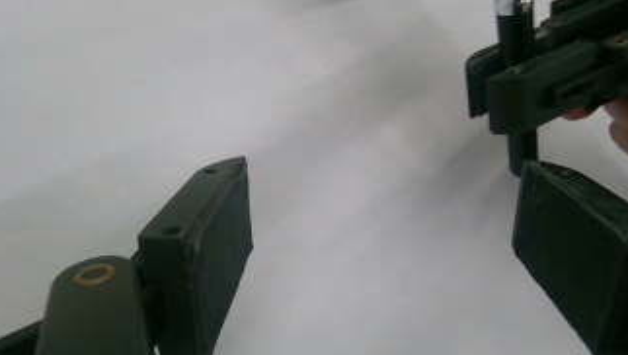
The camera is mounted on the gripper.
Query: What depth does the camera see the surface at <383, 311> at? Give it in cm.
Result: ~17.5 centimetres
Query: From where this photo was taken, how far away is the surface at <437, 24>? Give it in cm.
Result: ~29.3 centimetres
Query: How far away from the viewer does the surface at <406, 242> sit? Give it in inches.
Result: ~7.7 inches
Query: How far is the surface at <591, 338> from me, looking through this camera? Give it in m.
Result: ~0.072 metres
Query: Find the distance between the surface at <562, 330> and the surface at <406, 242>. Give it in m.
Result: ~0.103 metres
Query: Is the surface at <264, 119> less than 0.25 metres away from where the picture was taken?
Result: yes
